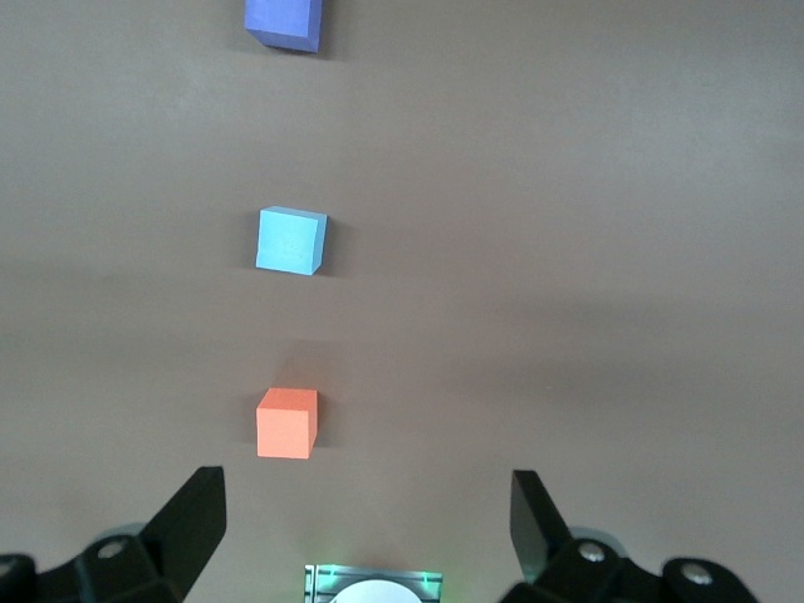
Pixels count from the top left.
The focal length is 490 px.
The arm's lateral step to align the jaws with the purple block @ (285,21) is 10 cm left.
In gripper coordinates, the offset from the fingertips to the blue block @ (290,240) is 10 cm left, 8 cm up and 35 cm forward.
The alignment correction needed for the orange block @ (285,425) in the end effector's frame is 12 cm left and 13 cm down.
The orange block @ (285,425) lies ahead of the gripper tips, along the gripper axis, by 39 cm.
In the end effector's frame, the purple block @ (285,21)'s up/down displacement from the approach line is 29 cm up.
